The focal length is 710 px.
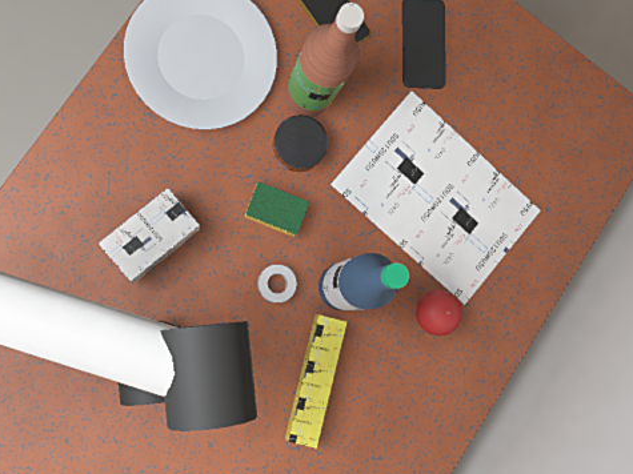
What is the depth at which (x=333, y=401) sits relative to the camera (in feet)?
3.645

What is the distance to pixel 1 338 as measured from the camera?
62.7cm

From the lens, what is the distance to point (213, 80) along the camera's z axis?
1.130 meters

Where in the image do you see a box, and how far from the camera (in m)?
(149, 236), 1.020 m

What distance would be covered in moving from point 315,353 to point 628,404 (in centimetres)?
44.2

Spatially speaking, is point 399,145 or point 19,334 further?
point 399,145

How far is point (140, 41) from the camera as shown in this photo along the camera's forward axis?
1108mm

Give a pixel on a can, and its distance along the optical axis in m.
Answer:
(300, 143), 1.113 m

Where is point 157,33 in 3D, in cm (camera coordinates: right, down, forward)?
(-24.6, -31.3, 112.0)

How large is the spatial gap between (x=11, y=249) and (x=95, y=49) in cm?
109.8

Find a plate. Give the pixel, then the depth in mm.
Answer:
(200,53), 1131 mm

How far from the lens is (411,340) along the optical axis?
1.146m

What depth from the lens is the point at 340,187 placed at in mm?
1153

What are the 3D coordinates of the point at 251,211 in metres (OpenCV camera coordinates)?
(-0.100, -0.039, 1.092)

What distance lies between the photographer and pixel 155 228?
1023 mm

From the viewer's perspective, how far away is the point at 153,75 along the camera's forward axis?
43.69 inches

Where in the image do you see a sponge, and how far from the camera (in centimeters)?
[276,209], 110.0 centimeters

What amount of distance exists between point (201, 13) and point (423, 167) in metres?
0.428

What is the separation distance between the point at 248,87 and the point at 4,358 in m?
0.555
